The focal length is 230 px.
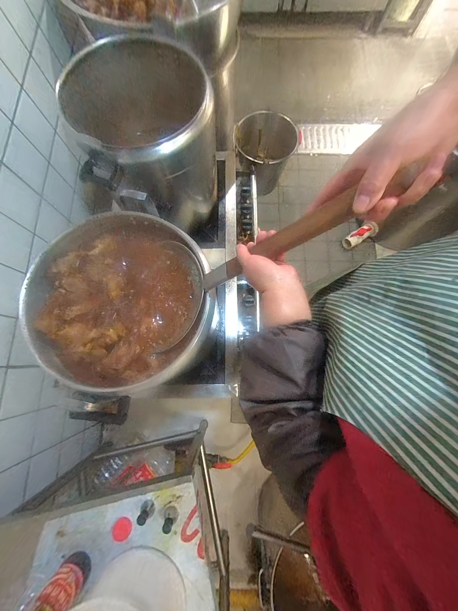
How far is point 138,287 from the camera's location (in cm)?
60.2

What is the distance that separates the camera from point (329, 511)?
0.576ft

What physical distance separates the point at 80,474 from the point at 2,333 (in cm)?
68.5

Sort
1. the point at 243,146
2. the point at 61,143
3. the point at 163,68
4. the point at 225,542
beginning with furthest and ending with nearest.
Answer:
the point at 243,146
the point at 225,542
the point at 61,143
the point at 163,68

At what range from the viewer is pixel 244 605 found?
996 mm

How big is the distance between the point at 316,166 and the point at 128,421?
2.076 meters

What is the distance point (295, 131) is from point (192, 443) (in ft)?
6.037

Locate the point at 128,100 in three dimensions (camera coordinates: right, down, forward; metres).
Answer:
(-0.385, -0.782, 0.867)

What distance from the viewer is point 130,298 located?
23.41 inches

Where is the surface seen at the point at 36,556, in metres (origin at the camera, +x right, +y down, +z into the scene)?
(-0.431, 0.563, 0.510)

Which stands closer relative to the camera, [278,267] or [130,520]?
[278,267]

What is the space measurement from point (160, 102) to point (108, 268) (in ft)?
2.485

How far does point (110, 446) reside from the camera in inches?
43.09

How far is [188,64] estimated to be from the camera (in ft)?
2.564

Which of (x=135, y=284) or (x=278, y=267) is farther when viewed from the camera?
(x=135, y=284)

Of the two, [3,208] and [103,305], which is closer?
[103,305]

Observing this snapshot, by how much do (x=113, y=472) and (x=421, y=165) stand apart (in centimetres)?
143.6

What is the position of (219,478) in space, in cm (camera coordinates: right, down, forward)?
(-5.2, 94.2, 123.6)

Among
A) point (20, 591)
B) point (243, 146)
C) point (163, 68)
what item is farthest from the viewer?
point (243, 146)

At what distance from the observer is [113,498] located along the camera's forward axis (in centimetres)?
54.6

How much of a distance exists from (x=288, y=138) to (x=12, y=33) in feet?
4.366

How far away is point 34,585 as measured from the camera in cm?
48.4

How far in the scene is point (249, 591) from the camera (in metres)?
1.036
